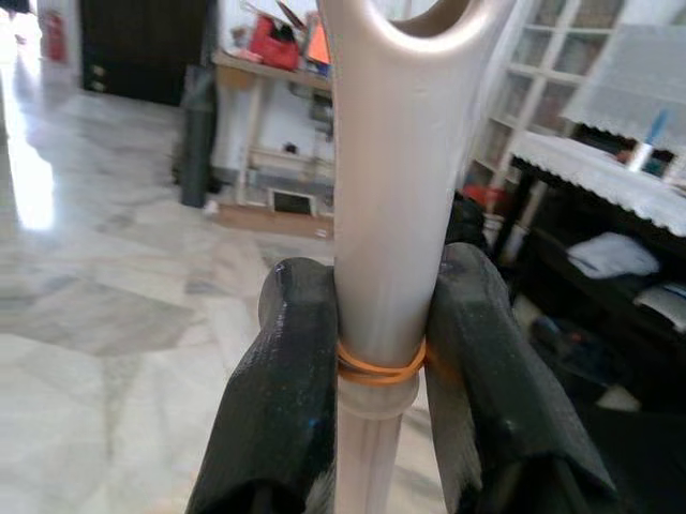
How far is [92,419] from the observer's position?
96.3 centimetres

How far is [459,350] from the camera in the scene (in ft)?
0.233

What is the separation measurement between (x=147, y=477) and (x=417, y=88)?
1.045m

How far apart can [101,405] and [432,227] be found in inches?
45.03

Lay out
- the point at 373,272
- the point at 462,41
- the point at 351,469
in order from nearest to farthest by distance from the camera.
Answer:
the point at 462,41
the point at 373,272
the point at 351,469

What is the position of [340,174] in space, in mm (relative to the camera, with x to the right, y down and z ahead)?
(-1, -14, 74)

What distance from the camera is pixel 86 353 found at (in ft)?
3.642

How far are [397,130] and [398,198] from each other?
0.037ft

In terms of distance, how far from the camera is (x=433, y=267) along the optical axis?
0.082m

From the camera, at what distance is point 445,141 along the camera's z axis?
65 mm

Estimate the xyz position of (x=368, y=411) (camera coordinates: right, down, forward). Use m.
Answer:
(0.005, 0.036, 0.100)

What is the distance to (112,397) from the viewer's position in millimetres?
1019

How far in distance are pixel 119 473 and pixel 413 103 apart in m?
1.056

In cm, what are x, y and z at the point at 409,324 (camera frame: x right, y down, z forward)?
(1.2, 1.4, 8.7)

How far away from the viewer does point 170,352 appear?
1.189 meters

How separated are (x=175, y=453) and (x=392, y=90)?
3.497 ft

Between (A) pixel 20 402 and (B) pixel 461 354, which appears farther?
(A) pixel 20 402

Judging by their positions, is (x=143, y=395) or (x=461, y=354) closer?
(x=461, y=354)

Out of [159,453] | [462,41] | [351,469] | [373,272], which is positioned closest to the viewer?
[462,41]

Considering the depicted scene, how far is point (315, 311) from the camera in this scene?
7.9cm

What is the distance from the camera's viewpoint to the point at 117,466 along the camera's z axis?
2.926 feet

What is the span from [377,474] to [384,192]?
92 millimetres
